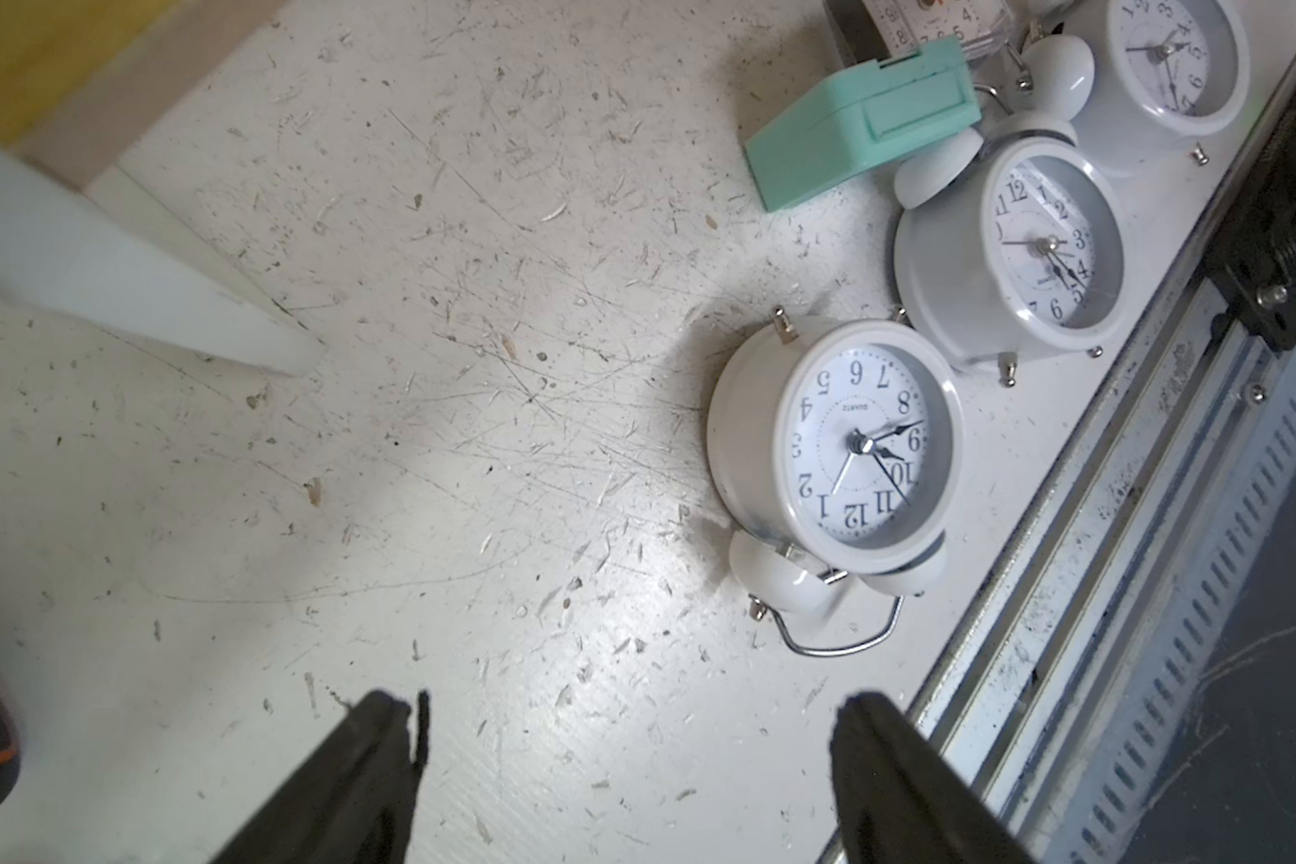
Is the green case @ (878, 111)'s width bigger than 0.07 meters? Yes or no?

No

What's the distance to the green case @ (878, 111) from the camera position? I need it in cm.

20.6

